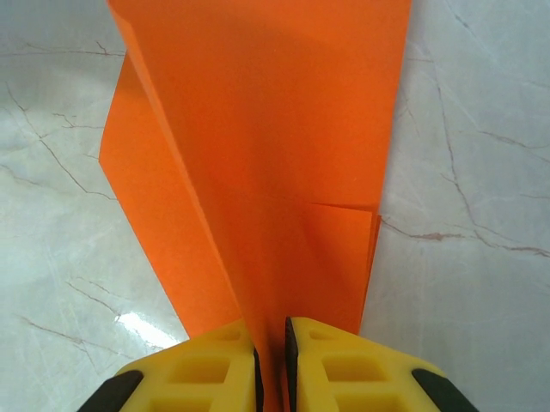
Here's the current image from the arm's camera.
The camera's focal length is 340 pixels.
(1) How far away from the viewer does the spot at <383, 32> sit?
[A] 2.5cm [B] 9.6cm [C] 4.9cm
Solution: [B]
(2) Which has the larger depth value, the spot at <155, 365> or the spot at <291, 79>?
[A] the spot at <155, 365> [B] the spot at <291, 79>
Solution: [B]
(3) Checking: how far is the spot at <521, 134> from the paper at pixel <284, 146>?
[A] 65.5cm [B] 13.7cm [C] 29.9cm [D] 6.3cm
Solution: [D]
(4) What depth does the camera see the paper at pixel <284, 146> at?
[A] 18.4cm [B] 9.8cm
Solution: [B]
(5) If you measured from the camera, would the spot at <241, 347> or the spot at <62, 67> be closer?
[A] the spot at <62, 67> [B] the spot at <241, 347>
Solution: [B]
